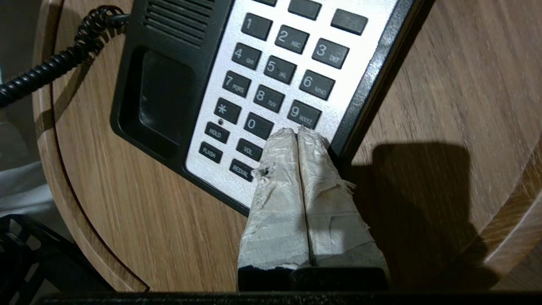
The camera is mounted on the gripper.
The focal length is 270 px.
Along the viewing direction, how far away is the keys in cm?
13.5 centimetres
How long would the keys be if I held it up to a ruler in cm?
1.5 centimetres
